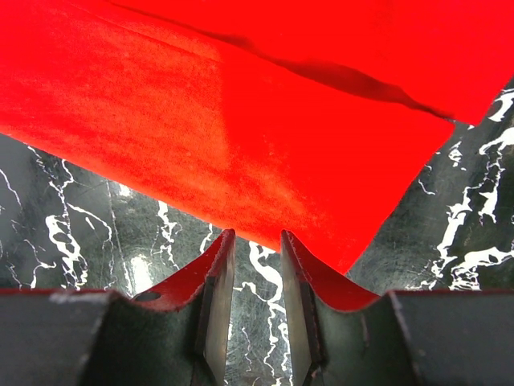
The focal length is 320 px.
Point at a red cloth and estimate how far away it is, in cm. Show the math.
Position in the image: (214, 126)
Edges: (12, 136), (448, 136)
Size in the image = 448 - 12 = 436 px
Actual size ≈ 27.1 cm
Distance from the camera = focal length × actual size / size in the image = 320 × 27.1 / 436 = 19.9 cm
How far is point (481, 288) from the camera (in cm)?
20.8
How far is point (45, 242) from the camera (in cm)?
26.3
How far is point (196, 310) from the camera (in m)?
0.066
